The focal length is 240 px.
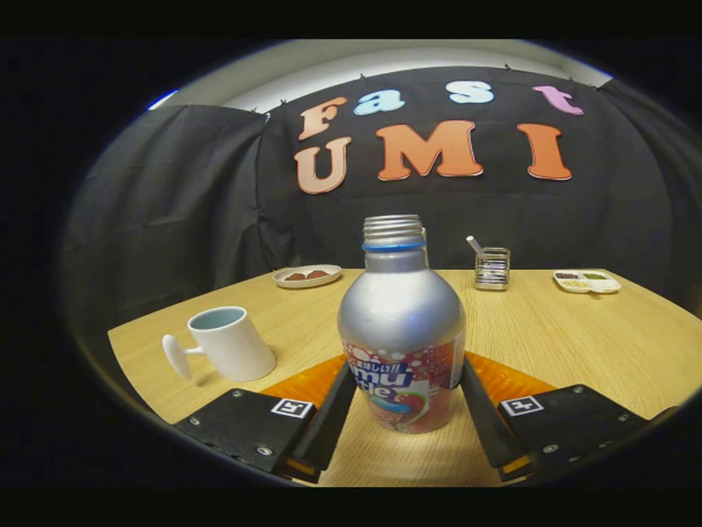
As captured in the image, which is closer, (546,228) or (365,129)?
(546,228)

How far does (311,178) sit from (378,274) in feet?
3.27

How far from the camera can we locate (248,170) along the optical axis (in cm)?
100.5

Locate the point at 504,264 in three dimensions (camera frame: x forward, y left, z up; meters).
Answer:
(0.433, -0.321, 0.000)

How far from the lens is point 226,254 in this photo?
0.97m

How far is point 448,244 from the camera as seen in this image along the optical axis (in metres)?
0.80

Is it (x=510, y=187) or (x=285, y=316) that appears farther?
(x=510, y=187)

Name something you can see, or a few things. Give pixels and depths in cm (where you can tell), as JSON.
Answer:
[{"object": "clear holder", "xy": [493, 268]}, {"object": "white cup", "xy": [226, 342], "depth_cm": 19.8}, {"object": "wooden table", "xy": [584, 337], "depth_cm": 18.6}, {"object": "divided dish", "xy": [587, 281]}, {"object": "small plate", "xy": [306, 276]}, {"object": "bottle", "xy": [401, 329], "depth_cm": 9.3}]

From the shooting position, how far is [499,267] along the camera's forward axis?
43.8 centimetres

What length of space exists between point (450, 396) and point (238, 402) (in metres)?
0.12

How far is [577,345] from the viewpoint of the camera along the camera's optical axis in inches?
6.95

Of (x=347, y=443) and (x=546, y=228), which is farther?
(x=546, y=228)

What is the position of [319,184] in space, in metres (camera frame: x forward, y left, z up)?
(0.980, 0.146, 0.384)

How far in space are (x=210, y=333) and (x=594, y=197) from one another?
108.6 centimetres

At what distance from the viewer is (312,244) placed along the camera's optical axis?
1.07 meters

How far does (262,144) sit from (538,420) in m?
1.31

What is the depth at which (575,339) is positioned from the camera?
19.1 cm

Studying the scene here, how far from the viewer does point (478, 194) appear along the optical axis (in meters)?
0.71
